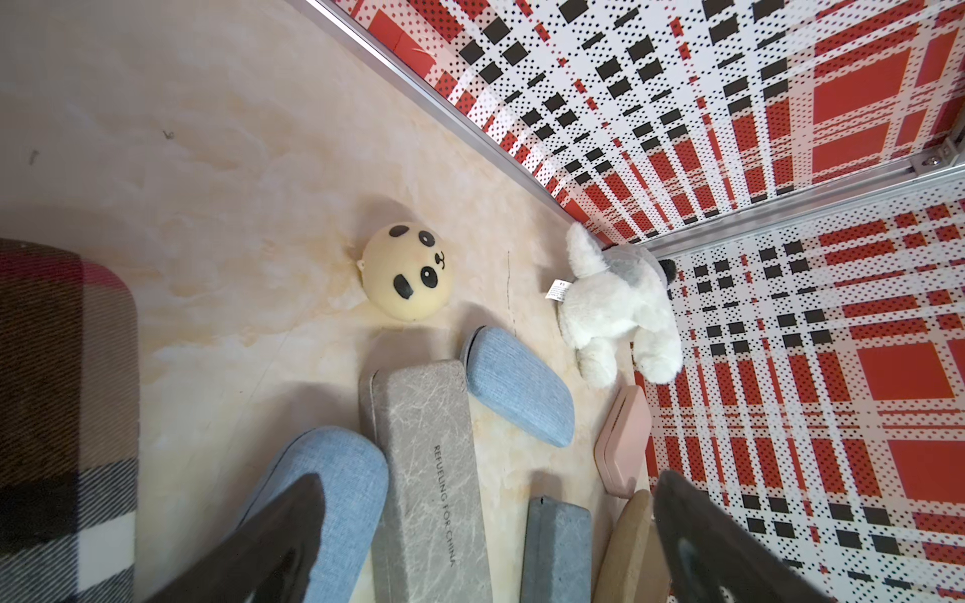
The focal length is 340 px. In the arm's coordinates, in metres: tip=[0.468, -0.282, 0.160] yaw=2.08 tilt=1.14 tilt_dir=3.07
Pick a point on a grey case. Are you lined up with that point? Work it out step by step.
Grey case: at (558, 549)
Going straight down, the gripper lands at: (285, 471)
Error right in the image: about 0.218 m
Error up in the image: about -0.063 m
Image right, in the arm's axes = (cos(yaw), sin(yaw)) = (cos(2.08), sin(2.08)) = (-0.487, 0.873)
Image up, in the arm's axes = (-sin(yaw), cos(yaw)) = (-0.873, -0.487)
Move = error right * image right + error up * image up = 0.218 * (-0.487, 0.873) + (-0.063) * (-0.873, -0.487) = (-0.051, 0.221) m
Goal = tip + move = (0.468, -0.282) + (-0.051, 0.221) = (0.417, -0.061) m
Distance to move = sqrt((-0.051)^2 + 0.221^2) = 0.227 m
Lined up (within 0.02 m)? 0.227 >= 0.02, so no
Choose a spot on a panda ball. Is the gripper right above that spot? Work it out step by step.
Panda ball: at (407, 271)
Going straight down, the gripper lands at: (285, 471)
Error right in the image: about 0.035 m
Error up in the image: about 0.111 m
Image right, in the arm's axes = (cos(yaw), sin(yaw)) = (cos(2.08), sin(2.08)) = (-0.487, 0.873)
Image up, in the arm's axes = (-sin(yaw), cos(yaw)) = (-0.873, -0.487)
Move = error right * image right + error up * image up = 0.035 * (-0.487, 0.873) + 0.111 * (-0.873, -0.487) = (-0.114, -0.024) m
Goal = tip + move = (0.468, -0.282) + (-0.114, -0.024) = (0.354, -0.306) m
Distance to move = sqrt((-0.114)^2 + (-0.024)^2) = 0.116 m
Lined up (within 0.02 m)? 0.116 >= 0.02, so no
